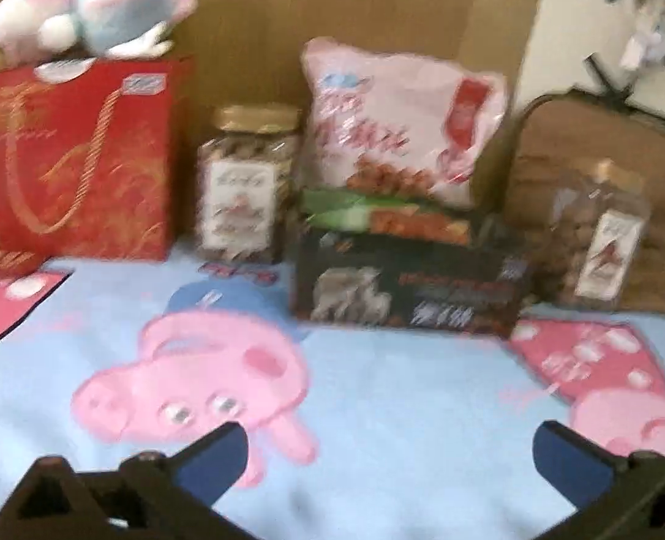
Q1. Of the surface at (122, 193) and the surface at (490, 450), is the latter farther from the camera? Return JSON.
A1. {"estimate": false}

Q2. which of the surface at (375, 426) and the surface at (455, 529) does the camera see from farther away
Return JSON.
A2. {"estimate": "surface at (375, 426)"}

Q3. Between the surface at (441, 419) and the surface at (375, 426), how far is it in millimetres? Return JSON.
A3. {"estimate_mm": 47}

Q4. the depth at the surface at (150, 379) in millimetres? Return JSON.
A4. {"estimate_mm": 280}

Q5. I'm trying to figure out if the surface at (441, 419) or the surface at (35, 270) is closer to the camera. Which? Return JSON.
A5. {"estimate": "surface at (441, 419)"}

